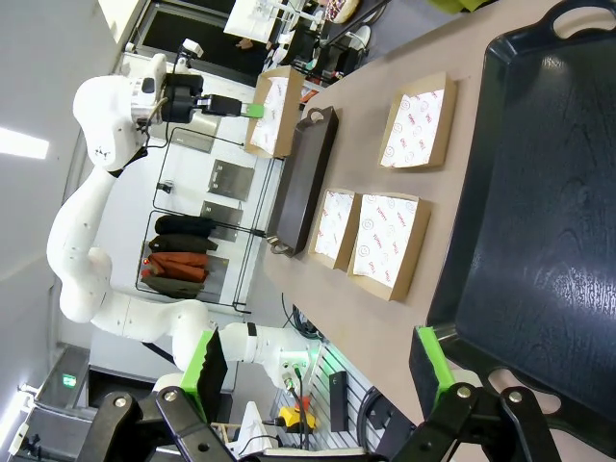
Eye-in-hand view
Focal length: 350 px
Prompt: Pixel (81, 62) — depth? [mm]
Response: The depth is 2405 mm.

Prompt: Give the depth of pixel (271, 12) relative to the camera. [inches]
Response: The depth is 105.3 in.

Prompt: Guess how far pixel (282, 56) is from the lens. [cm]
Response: About 273.6 cm from the camera.

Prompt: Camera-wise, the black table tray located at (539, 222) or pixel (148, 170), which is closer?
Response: The black table tray located at (539, 222) is in front.

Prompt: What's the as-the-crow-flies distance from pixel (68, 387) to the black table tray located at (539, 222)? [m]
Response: Around 4.119 m, point to point.

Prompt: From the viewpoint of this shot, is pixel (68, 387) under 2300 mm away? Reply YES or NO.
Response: NO

